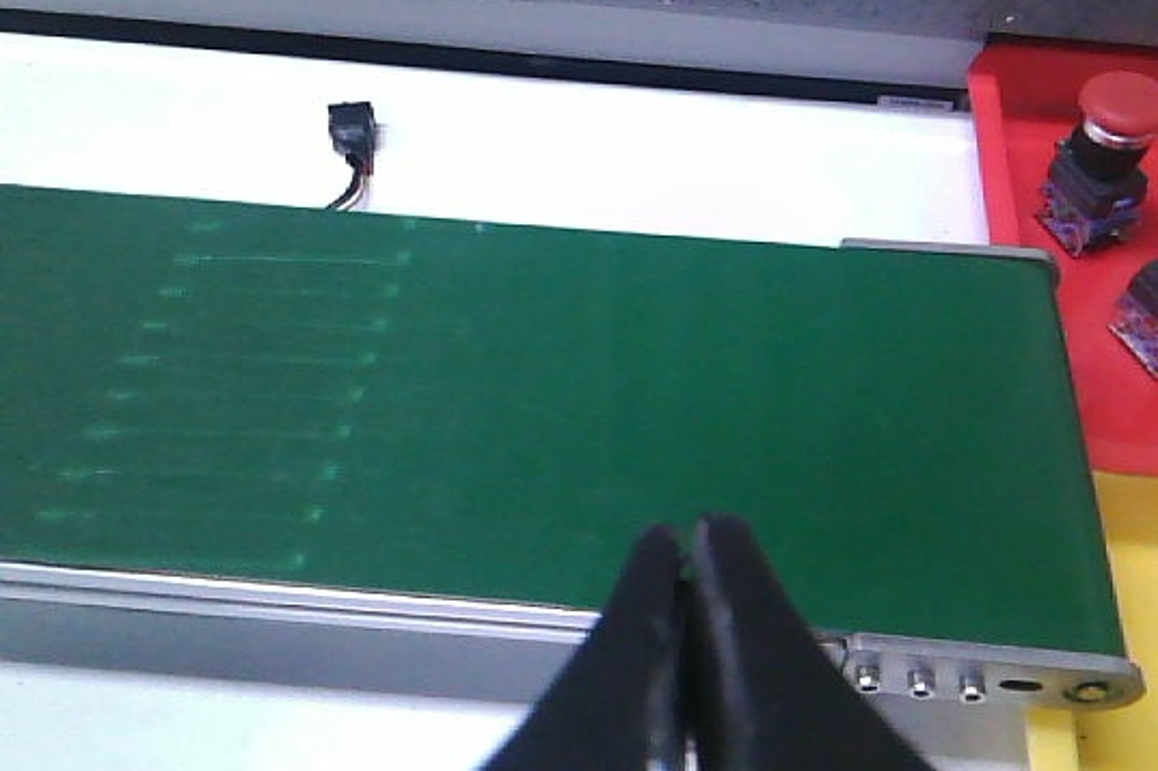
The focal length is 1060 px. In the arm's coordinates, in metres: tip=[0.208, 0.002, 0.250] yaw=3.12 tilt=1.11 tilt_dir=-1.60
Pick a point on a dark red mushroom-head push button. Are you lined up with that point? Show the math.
Dark red mushroom-head push button: pixel (1096, 186)
Going straight down, the gripper lands: below the picture
Error right in the picture ≈ 0.172 m
Error up in the picture ≈ 0.293 m
Picture right, in the arm's axes = (cos(yaw), sin(yaw)) = (cos(3.12), sin(3.12)) = (-1.000, 0.022)
Picture up, in the arm's axes = (-sin(yaw), cos(yaw)) = (-0.022, -1.000)
Move = error right · picture right + error up · picture up = 0.172 · (-1.000, 0.022) + 0.293 · (-0.022, -1.000) = (-0.178, -0.289) m
Target = tip + move = (0.208, 0.002) + (-0.178, -0.289) = (0.030, -0.287) m
Length of the move = √((-0.178)² + (-0.289)²) = 0.339 m
Lined up (within 0.02 m)? 0.339 ≥ 0.02, so no
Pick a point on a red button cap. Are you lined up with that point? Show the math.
Red button cap: pixel (1126, 102)
Going straight down, the gripper lands: below the picture
Error right in the picture ≈ 0.176 m
Error up in the picture ≈ 0.300 m
Picture right, in the arm's axes = (cos(yaw), sin(yaw)) = (cos(3.12), sin(3.12)) = (-1.000, 0.022)
Picture up, in the arm's axes = (-sin(yaw), cos(yaw)) = (-0.022, -1.000)
Move = error right · picture right + error up · picture up = 0.176 · (-1.000, 0.022) + 0.300 · (-0.022, -1.000) = (-0.183, -0.296) m
Target = tip + move = (0.208, 0.002) + (-0.183, -0.296) = (0.025, -0.294) m
Length of the move = √((-0.183)² + (-0.296)²) = 0.348 m
Lined up (within 0.02 m)? 0.348 ≥ 0.02, so no
